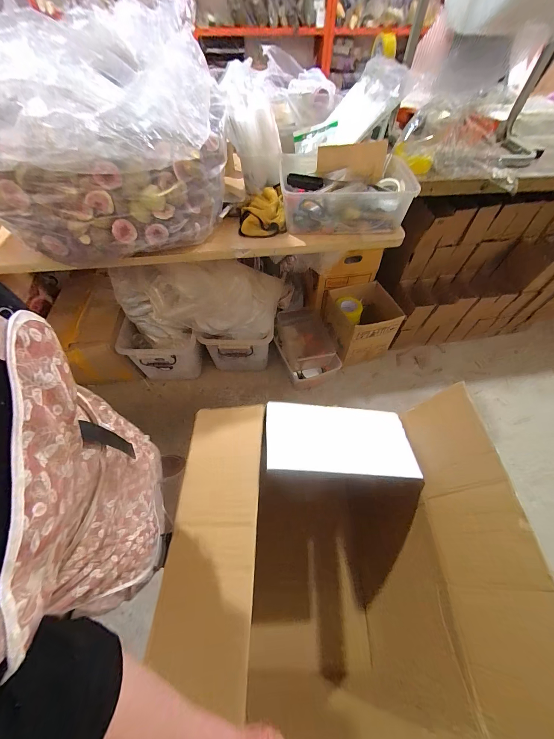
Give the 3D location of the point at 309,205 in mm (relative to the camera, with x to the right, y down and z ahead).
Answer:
(85, -433, 733)

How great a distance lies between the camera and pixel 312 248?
2.557 ft

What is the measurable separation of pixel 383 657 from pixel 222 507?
2.005ft

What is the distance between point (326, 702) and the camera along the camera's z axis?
0.637 m

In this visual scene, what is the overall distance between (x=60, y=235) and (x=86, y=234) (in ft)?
0.193

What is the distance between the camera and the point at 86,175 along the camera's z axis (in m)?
0.543

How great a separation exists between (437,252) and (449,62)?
0.555 metres

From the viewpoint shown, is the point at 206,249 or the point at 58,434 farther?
the point at 206,249

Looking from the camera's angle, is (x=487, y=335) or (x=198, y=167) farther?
(x=487, y=335)

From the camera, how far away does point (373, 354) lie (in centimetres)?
132.8

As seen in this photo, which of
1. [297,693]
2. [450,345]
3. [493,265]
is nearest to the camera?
[297,693]

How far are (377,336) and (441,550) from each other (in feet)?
2.671

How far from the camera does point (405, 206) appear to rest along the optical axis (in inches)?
28.46

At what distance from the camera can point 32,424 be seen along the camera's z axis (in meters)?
0.193

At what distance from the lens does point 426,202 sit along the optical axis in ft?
2.902

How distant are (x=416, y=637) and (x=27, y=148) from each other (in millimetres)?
1392

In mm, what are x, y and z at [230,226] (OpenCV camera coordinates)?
(-137, -423, 821)

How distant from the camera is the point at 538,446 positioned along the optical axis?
45.77 inches

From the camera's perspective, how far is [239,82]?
867mm

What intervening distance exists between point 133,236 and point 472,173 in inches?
37.62

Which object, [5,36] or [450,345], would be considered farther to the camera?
[450,345]

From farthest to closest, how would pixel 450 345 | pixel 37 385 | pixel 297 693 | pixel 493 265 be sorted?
pixel 450 345 > pixel 493 265 > pixel 297 693 > pixel 37 385

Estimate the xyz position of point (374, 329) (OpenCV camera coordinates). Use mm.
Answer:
(413, -167, 1177)
